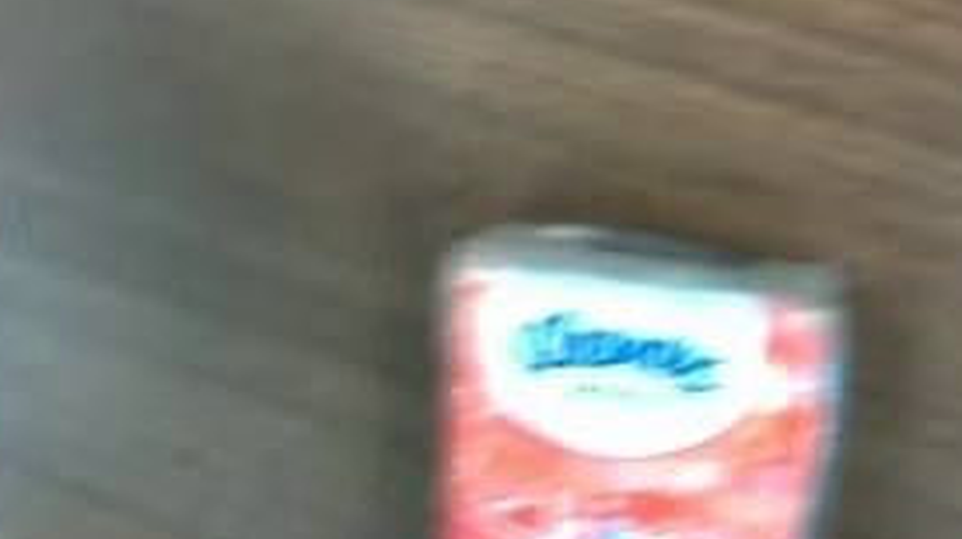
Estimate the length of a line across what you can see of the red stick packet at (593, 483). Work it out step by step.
Physical span ≈ 5.3 cm
Opposite edges: (441, 475), (822, 496)
Span in the image = √((822 - 441)² + (496 - 475)²) = 382 px
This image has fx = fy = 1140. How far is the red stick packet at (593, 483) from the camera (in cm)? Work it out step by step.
Distance = focal length × physical span / span in the image = 1140 × 5.3 / 382 = 15.8 cm
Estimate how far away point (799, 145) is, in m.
0.171
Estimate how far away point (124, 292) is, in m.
0.208
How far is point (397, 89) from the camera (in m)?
0.186
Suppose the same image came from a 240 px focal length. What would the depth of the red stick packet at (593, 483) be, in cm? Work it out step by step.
Distance = focal length × physical span / span in the image = 240 × 5.3 / 382 = 3.3 cm
